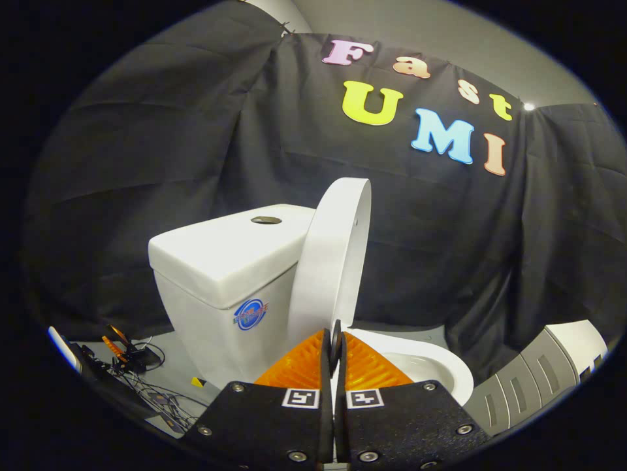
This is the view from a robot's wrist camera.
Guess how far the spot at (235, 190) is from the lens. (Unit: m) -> About 0.969 m.
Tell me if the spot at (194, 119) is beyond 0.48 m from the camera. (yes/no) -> Yes.
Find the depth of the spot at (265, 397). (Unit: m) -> About 0.060 m.
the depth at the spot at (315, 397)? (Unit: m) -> About 0.061 m.
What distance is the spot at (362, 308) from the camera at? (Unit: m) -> About 1.032 m.
